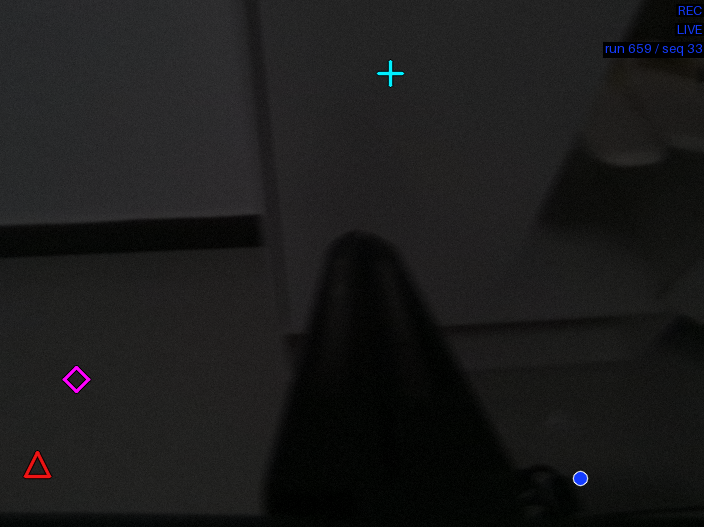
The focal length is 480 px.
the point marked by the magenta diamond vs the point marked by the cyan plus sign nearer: the point marked by the cyan plus sign
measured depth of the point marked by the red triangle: 52 centimeters
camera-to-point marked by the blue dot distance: 56 centimeters
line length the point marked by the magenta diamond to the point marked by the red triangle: 10 centimeters
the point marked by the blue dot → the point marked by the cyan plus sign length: 51 centimeters
